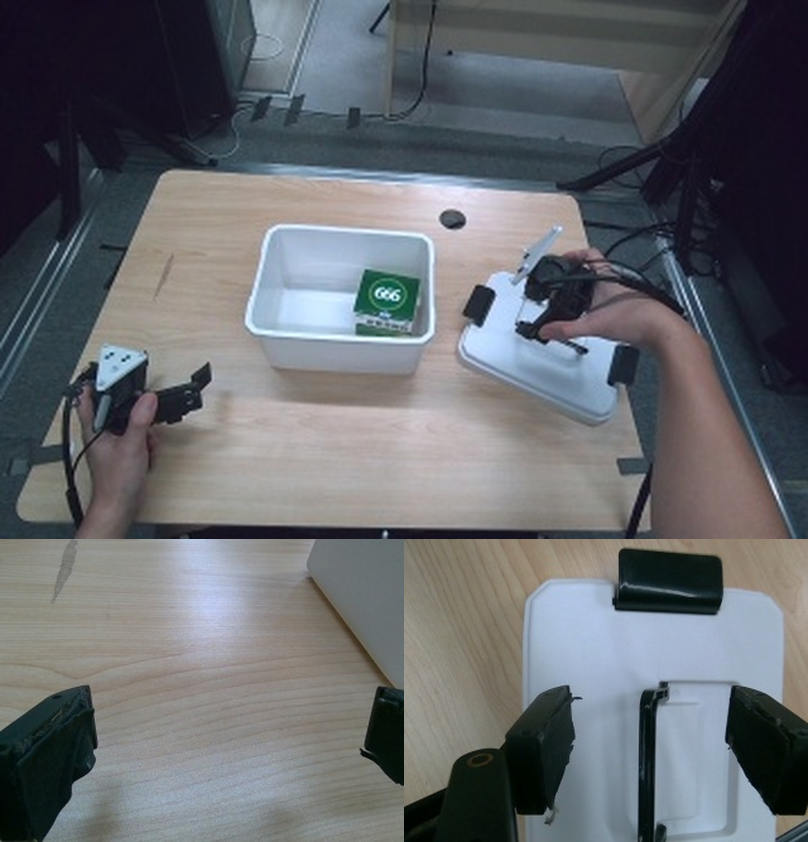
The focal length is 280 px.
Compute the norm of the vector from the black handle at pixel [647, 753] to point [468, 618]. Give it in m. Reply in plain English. Straight-line distance, the black handle at pixel [647, 753] to point [468, 618]: 0.147 m.
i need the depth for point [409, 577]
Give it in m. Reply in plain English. The camera's distance to point [409, 577] comes out to 0.186 m.
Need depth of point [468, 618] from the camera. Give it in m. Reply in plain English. Looking through the camera, point [468, 618] is about 0.191 m away.
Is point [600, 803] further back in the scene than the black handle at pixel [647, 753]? yes
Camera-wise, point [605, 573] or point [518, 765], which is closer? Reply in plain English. In this photo, of point [605, 573] and point [518, 765], the one closer to the camera is point [518, 765].
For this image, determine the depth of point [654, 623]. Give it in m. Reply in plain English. Point [654, 623] lies at roughly 0.172 m from the camera.
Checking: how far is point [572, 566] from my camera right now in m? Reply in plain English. From where the picture was taken, point [572, 566] is about 0.194 m away.
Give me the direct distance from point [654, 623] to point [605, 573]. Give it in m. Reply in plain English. Point [654, 623] and point [605, 573] sit about 0.056 m from each other.
